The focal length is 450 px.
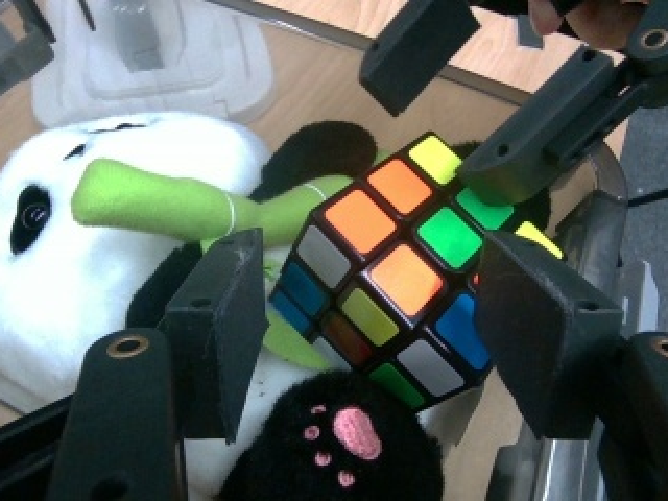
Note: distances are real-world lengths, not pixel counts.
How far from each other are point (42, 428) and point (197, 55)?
0.184 metres

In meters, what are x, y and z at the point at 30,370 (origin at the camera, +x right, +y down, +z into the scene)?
(-0.101, 0.040, 0.148)

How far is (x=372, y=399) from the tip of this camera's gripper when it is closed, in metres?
0.031

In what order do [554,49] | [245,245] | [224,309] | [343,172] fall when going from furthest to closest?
[554,49] → [343,172] → [245,245] → [224,309]

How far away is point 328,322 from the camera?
0.413 ft

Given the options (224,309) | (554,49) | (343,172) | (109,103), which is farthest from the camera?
(554,49)

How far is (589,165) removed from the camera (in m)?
0.145

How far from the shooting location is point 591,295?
2.75 inches

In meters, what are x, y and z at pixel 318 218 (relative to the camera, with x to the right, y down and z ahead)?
(-0.004, -0.008, 0.112)

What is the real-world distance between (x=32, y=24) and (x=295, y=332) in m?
0.170

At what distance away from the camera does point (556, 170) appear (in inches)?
4.65

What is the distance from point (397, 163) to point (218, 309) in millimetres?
74

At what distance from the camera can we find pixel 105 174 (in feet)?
0.380

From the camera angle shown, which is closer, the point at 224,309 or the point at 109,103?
the point at 224,309

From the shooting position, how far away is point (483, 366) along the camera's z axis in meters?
0.097

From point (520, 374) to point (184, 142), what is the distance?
148 millimetres

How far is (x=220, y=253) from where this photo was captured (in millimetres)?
90

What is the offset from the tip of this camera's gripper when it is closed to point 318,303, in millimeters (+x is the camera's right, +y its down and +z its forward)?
(-13, 7, 11)

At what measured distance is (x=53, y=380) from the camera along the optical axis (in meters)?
0.147

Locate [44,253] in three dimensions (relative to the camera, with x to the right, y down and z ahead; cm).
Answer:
(-9.6, 0.1, 14.9)

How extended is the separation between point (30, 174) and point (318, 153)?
0.108 m

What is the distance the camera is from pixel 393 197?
0.120 m

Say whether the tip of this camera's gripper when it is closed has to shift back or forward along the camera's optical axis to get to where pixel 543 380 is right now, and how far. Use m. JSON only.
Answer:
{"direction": "back", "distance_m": 0.041}

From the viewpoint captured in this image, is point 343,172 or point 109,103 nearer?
point 343,172

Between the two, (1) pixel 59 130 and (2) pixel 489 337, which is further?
(1) pixel 59 130

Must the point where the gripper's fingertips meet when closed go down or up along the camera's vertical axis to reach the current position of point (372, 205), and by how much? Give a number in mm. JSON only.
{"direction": "up", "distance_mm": 19}

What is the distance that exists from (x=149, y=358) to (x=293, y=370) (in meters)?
0.073
